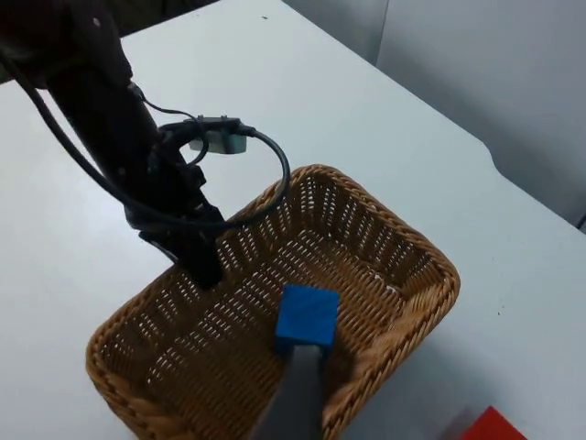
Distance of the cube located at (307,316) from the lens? ~47.5 cm
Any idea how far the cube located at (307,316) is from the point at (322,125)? ~35.8 cm
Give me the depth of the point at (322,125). ~75.6 cm
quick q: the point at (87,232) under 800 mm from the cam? yes
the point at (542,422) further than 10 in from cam yes
